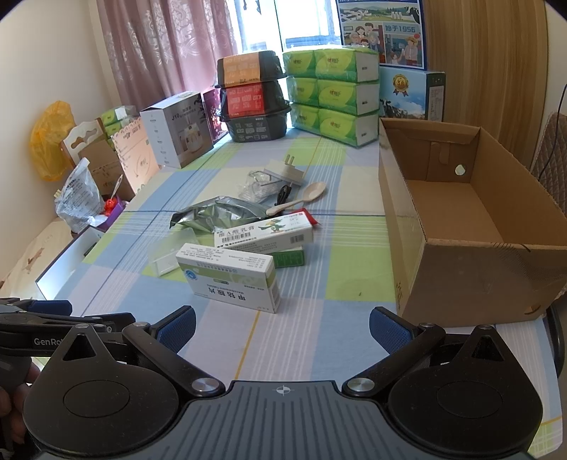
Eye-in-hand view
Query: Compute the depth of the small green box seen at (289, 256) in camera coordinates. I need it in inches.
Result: Its depth is about 13.9 inches.
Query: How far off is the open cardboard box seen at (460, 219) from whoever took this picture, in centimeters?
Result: It's roughly 38.1 centimeters from the lens.
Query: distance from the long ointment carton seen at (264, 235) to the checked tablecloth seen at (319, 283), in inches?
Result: Around 3.7 inches, point to point.
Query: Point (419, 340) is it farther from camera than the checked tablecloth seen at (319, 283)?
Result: no
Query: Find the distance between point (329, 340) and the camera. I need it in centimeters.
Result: Around 27.6 centimeters.
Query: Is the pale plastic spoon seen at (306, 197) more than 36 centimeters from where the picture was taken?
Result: yes
